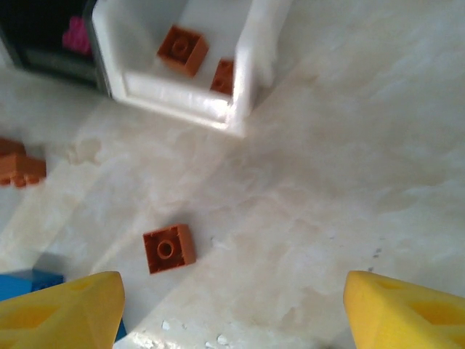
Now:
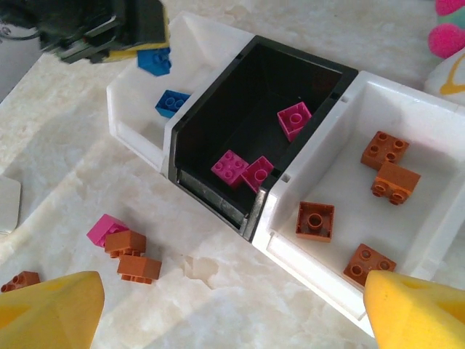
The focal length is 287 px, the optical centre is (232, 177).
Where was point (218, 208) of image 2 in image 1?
[73, 75]
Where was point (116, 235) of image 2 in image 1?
out of view
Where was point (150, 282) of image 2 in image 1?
[36, 182]
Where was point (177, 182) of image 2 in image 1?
[27, 68]
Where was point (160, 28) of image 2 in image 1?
moved
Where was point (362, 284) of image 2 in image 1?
[229, 94]
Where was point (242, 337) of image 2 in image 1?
[137, 195]
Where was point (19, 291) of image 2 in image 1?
on the gripper
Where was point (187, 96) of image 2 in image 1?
out of view
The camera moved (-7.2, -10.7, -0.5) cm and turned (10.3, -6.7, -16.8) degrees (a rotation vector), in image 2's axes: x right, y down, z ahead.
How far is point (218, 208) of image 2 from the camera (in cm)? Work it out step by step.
Same point in image 1: (73, 75)
Lens distortion: small
Corrected for the turn = (73, 75) rotated by (-10.3, 6.7, 16.8) degrees = (146, 101)
Shift in y = 101 - 208 = -107 px
Pixels from centre = 101 - 177 = -76 px
Depth = (focal length * move down - pixels from centre * move ahead) / shift = (287 * (-10.7) - (-76) * (-0.5)) / (-107) = (-3070.9 - 38) / (-107) = -3108.9 / (-107) = 29.1 cm
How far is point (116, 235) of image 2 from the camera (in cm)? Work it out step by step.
Same point in image 1: out of view, so can't triangulate
Depth: about 30.8 cm
